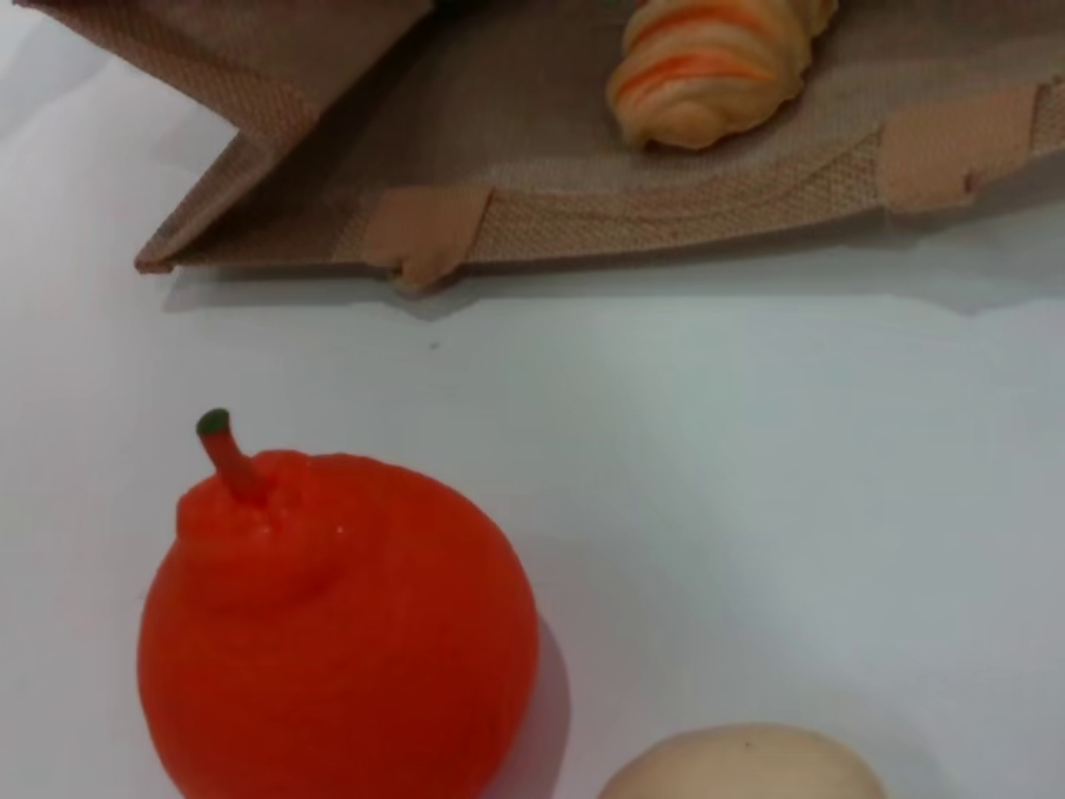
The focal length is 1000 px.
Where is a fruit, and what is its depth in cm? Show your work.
Pixel: (331, 623)
Endpoints: (150, 587), (529, 698)
Span in the image = √((529 − 150)² + (698 − 587)²) = 395 px
Real span ≈ 8.7 cm
Depth = focal length × real span ÷ span in the image = 1000 × 8.7 ÷ 395 = 22.0 cm
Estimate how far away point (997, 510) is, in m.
0.262
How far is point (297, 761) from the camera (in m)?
0.204
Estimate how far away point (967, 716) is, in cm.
23.3
